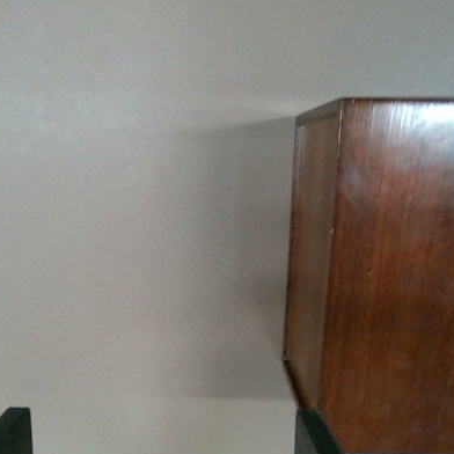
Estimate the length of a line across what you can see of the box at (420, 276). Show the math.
Physical size ≈ 33.6 cm
Edge pixels: (420, 100), (420, 453)
Apparent size = 453 - 100 = 353 px
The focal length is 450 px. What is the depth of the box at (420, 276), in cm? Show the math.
Distance from the camera = focal length × physical size / apparent size = 450 × 33.6 / 353 = 42.8 cm
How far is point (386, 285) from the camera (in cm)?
40.8
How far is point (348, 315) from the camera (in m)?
0.416
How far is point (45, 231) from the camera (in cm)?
62.8
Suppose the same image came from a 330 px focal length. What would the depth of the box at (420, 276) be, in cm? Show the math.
Distance from the camera = focal length × physical size / apparent size = 330 × 33.6 / 353 = 31.4 cm
